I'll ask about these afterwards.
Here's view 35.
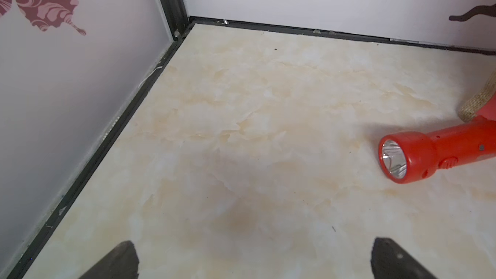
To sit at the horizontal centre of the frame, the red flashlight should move left.
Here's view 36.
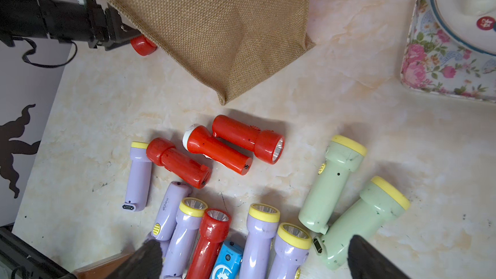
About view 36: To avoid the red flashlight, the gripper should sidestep right.
